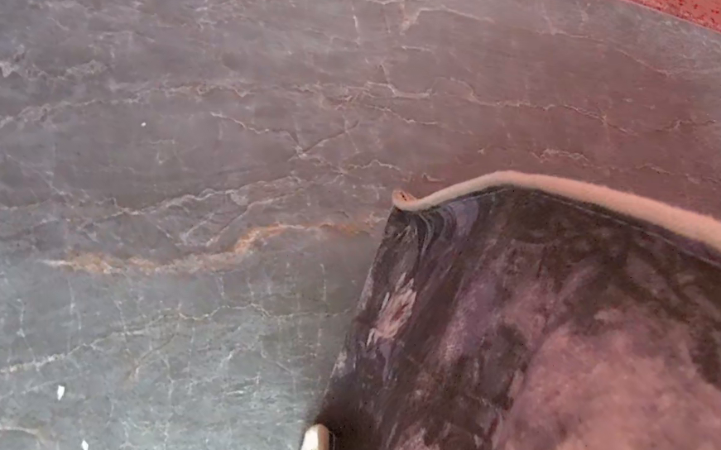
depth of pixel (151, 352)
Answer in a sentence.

That's 32.1 centimeters.

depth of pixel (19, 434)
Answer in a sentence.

That's 30.1 centimeters.

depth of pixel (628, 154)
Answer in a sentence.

That's 41.0 centimeters.

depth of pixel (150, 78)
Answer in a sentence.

That's 38.6 centimeters.

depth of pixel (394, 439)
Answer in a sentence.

That's 22.2 centimeters.

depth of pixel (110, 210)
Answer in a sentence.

That's 35.0 centimeters.

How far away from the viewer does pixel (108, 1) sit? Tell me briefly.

40.5 centimeters from the camera.

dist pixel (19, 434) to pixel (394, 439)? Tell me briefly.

Estimated: 19.4 centimeters.

